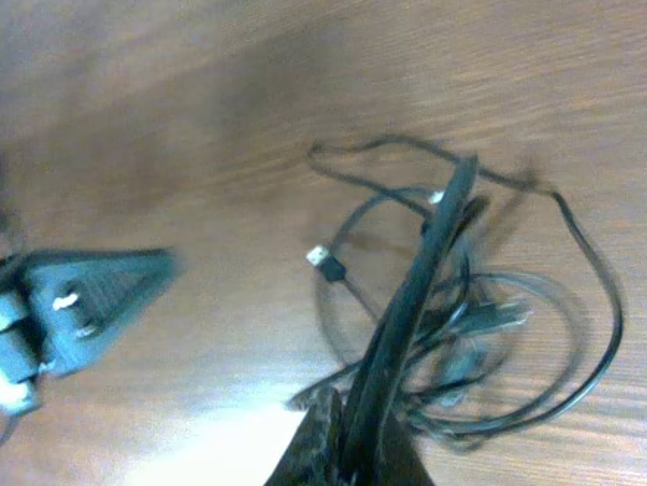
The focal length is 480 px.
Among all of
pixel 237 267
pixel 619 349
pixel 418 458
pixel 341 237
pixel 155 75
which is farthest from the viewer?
pixel 155 75

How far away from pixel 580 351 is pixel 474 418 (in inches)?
3.03

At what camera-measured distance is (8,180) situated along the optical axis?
0.536m

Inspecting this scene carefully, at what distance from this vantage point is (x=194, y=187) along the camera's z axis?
0.390 metres

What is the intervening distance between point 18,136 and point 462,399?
0.508 metres

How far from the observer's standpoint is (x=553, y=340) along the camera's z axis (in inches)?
10.12

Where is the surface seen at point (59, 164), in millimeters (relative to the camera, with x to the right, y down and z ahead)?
(-257, -77, 483)

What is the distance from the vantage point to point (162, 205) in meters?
0.412

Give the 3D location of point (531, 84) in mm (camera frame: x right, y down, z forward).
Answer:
(113, -86, 249)

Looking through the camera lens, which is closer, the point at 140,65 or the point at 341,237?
the point at 341,237

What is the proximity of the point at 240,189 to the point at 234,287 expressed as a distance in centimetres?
7.7

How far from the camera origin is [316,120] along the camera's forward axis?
12.72 inches

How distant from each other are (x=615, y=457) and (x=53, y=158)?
527 millimetres

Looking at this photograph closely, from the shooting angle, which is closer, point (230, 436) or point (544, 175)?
point (544, 175)

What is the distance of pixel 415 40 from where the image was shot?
0.281 meters

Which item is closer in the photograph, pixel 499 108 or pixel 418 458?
pixel 418 458

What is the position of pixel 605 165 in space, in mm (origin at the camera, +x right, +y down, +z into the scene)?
(145, -40, 235)

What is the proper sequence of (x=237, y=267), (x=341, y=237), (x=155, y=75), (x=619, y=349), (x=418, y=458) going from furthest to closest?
(x=155, y=75), (x=237, y=267), (x=341, y=237), (x=619, y=349), (x=418, y=458)

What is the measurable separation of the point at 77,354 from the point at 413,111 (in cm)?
23.9

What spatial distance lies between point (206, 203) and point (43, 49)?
0.256 meters

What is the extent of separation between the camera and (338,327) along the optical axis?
1.086 feet

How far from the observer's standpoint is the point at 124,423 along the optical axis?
0.473m

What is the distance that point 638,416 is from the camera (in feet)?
0.782
